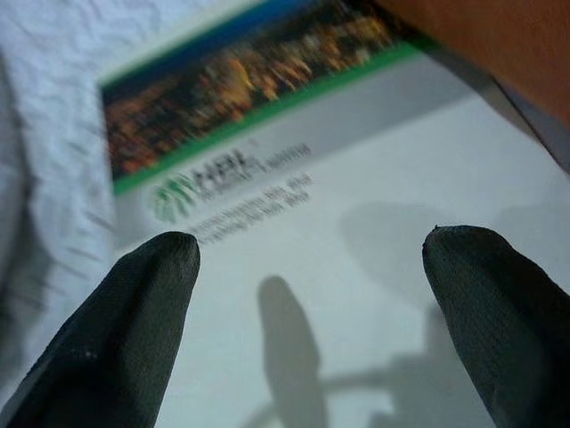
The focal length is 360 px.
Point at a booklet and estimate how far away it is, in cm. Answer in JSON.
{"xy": [304, 134], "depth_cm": 17.5}
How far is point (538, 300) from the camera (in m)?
0.062
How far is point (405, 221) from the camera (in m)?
0.147
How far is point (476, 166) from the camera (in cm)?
14.5
